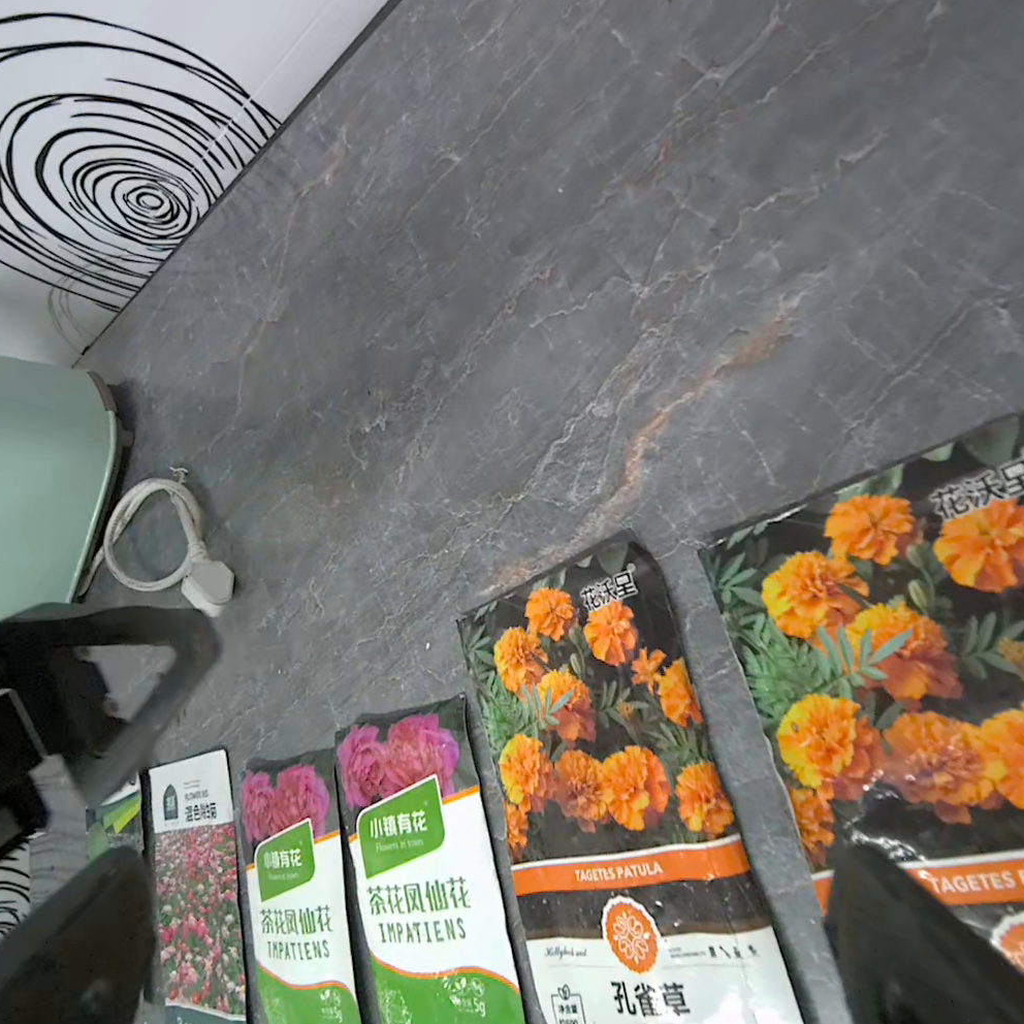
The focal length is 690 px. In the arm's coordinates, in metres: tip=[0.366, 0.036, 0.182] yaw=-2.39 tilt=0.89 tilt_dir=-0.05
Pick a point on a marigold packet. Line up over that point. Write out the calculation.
Marigold packet: at (656, 961)
Going straight down, the gripper lands at: (846, 712)
Gap right in the image ≈ -0.069 m
Gap up in the image ≈ -0.091 m
Image right, in the arm's axes = (cos(yaw), sin(yaw)) = (cos(-2.39), sin(-2.39)) = (-0.731, -0.683)
Image up, in the arm's axes = (-sin(yaw), cos(yaw)) = (0.683, -0.731)
Move = gap right × image right + gap up × image up = -0.069 × (-0.731, -0.683) + (-0.091) × (0.683, -0.731) = (-0.012, 0.114) m
Target = tip + move = (0.366, 0.036) + (-0.012, 0.114) = (0.354, 0.150) m
Distance to move = √((-0.012)² + 0.114²) = 0.115 m
Already lined up (within 0.02 m)? 0.115 ≥ 0.02, so no
